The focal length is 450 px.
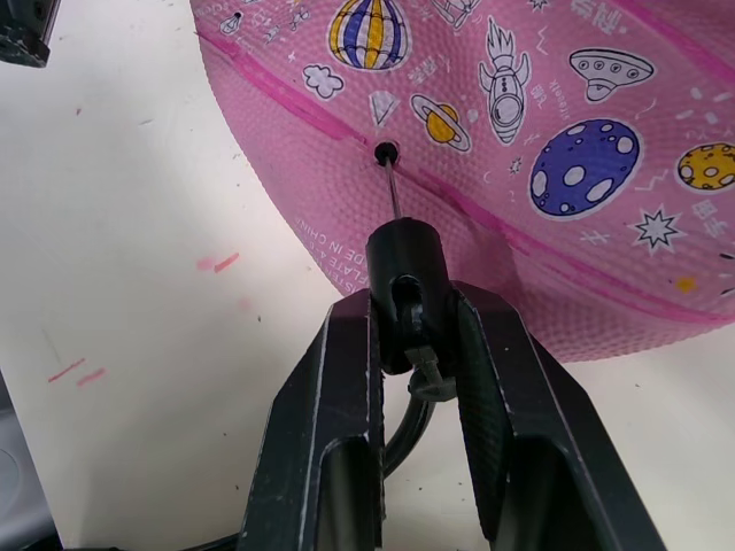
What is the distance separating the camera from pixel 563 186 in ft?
0.35

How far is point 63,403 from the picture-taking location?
0.23 meters

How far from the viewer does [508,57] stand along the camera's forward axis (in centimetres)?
11.6

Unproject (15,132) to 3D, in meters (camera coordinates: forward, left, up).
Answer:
(0.279, 0.223, 0.087)

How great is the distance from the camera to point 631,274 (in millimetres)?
95

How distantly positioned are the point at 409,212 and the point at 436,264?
33mm

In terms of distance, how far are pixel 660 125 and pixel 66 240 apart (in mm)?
286

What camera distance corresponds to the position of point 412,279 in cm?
9.3

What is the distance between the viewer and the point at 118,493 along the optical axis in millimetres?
219

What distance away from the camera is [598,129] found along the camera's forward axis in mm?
102

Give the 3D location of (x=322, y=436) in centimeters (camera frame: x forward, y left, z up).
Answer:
(6.0, 0.6, -2.2)

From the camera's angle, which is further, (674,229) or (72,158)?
(72,158)

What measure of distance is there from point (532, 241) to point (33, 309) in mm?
269

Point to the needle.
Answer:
[393, 187]

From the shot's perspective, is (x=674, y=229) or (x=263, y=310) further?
(x=263, y=310)

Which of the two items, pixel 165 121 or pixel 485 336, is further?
pixel 165 121

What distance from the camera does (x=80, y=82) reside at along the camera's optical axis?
27.7 cm

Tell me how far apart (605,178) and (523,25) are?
4.4 centimetres
